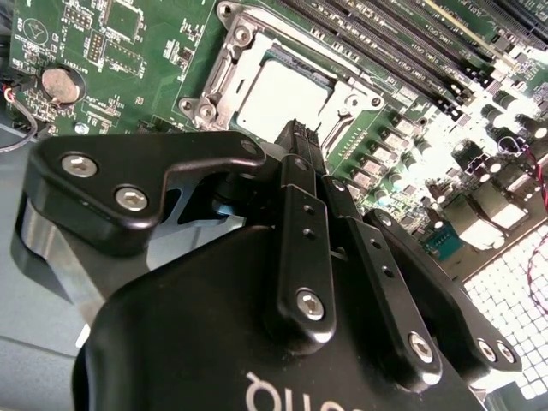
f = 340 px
Question: What is the direct line distance between the motherboard at (479, 183) and point (58, 38)? I need it in m.
Answer: 0.271 m

Question: Give an estimate of the distance between point (384, 180) and point (168, 397). I need it in m.
Answer: 0.206 m

Question: Which of these is closer to the viewer: point (58, 38) or point (384, 180)?
Answer: point (58, 38)

Question: The motherboard at (479, 183) closer than 0.1 m to the lens? (yes/no)
Answer: no

Question: If I'm looking through this camera, how far away is point (168, 397)? I need it in m.
Answer: 0.049 m

Question: Check if point (273, 236) is closer to camera than point (130, 85). (yes/no)
Answer: yes

Question: Let me know the depth of point (195, 117). I need it in m.
Answer: 0.202 m

Question: distance camera point (545, 298)
I need it in m.
Answer: 0.183 m

